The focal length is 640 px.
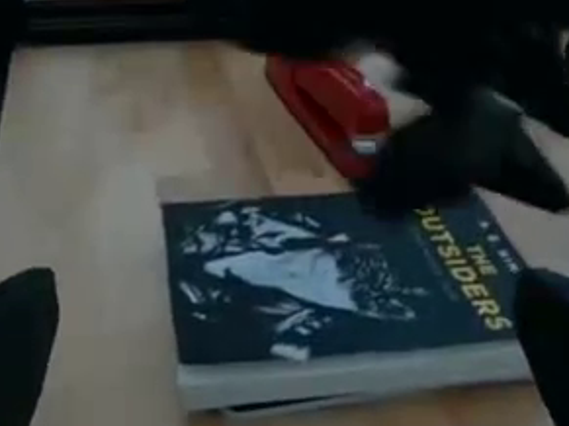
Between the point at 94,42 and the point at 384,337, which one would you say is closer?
the point at 384,337

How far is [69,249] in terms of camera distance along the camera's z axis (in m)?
0.404

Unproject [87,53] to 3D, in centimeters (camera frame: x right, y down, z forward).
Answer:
(-19.5, -15.7, 60.4)

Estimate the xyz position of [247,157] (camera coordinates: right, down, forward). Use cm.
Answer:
(-3.0, -4.4, 50.1)

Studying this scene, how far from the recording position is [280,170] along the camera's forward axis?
19.34 inches

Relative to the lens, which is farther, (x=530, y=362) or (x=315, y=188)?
(x=315, y=188)

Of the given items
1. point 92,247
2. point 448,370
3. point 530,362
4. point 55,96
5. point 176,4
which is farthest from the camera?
point 176,4

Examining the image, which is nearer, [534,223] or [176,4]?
[534,223]

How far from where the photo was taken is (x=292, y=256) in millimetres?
369

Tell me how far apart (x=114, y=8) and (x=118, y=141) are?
8.69 inches

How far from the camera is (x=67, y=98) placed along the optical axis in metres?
0.539

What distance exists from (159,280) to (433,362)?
6.62 inches

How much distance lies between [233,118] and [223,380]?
0.292m

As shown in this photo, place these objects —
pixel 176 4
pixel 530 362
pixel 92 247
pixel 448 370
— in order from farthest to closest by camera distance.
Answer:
1. pixel 176 4
2. pixel 92 247
3. pixel 448 370
4. pixel 530 362

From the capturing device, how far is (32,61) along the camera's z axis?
584 mm

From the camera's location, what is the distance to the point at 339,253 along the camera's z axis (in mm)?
377

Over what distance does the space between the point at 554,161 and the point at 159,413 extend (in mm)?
386

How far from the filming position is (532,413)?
35.1cm

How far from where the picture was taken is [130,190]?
0.456 metres

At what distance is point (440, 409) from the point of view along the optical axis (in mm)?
347

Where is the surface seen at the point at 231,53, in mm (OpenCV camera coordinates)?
(-54, -160, 632)

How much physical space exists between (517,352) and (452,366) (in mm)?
36

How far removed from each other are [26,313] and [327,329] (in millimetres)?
248
